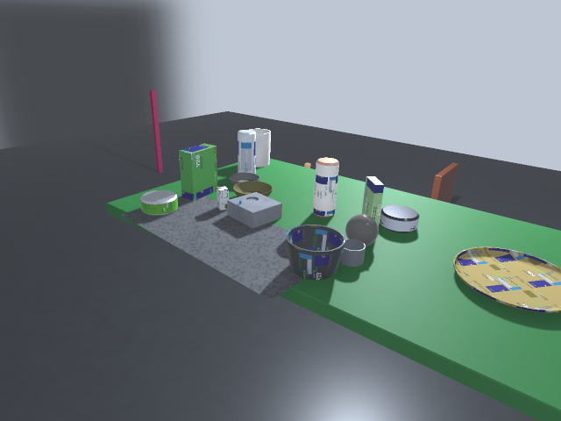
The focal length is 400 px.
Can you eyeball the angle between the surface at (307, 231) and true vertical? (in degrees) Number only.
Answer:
6
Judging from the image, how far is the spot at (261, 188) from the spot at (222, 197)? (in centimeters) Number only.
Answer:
15
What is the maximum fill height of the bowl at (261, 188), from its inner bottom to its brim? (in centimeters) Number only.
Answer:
2
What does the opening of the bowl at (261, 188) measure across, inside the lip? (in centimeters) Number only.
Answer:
10
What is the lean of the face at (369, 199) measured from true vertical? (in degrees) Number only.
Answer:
1
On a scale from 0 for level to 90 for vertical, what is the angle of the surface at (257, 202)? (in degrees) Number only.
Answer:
5
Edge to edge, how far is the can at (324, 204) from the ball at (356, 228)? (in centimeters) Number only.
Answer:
11
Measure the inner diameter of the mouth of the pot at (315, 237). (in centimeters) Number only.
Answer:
10
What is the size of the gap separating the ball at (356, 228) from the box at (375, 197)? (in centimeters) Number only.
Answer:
4
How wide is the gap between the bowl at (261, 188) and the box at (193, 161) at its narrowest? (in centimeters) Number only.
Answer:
6
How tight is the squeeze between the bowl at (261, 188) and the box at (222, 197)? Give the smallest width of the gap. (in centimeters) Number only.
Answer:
3
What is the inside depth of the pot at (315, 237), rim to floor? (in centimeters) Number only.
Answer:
6
